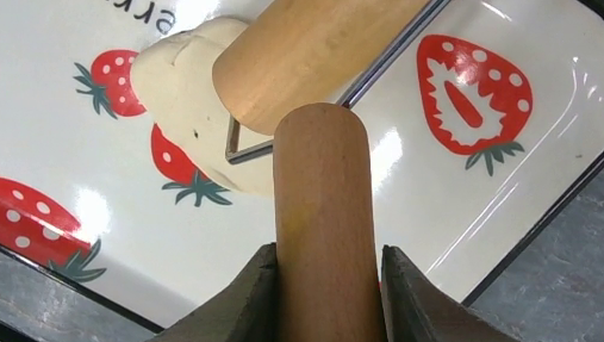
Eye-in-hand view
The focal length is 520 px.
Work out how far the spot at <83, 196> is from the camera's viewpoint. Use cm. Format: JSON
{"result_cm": 28.7}

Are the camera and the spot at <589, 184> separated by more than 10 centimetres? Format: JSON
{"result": true}

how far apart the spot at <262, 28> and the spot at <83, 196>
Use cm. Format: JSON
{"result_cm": 15.5}

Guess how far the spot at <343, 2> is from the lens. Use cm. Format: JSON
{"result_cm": 17.2}

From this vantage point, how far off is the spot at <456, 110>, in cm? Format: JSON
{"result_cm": 22.8}

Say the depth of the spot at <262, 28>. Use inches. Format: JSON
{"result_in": 7.5}

